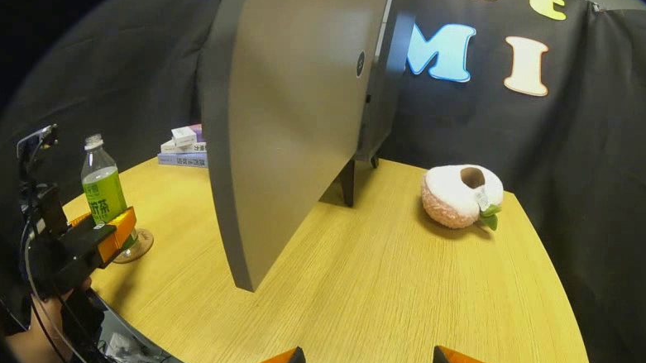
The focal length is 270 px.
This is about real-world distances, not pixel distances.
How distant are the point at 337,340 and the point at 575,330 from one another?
1.159 feet

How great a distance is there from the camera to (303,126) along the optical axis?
197 millimetres

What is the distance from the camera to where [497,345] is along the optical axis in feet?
0.641

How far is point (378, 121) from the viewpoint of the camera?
0.475 meters

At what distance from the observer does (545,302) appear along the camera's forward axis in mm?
248

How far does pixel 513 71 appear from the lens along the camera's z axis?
2.115 feet

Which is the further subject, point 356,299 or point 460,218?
point 460,218

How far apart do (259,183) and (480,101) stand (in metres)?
0.839

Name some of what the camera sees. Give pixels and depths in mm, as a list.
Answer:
- table (378, 293): 289 mm

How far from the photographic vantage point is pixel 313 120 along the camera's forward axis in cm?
21.7

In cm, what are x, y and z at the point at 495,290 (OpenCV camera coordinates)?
(24.2, 16.7, 28.4)

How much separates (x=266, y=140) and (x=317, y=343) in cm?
22.0

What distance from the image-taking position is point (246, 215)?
0.141 m

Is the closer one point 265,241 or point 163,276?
point 265,241

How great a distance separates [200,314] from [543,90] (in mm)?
1076

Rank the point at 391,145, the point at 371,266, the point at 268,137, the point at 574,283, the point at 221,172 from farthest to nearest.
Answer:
the point at 391,145
the point at 574,283
the point at 371,266
the point at 268,137
the point at 221,172

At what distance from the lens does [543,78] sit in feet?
1.954

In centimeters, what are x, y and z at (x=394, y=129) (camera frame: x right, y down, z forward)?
(22.8, -20.4, 84.9)
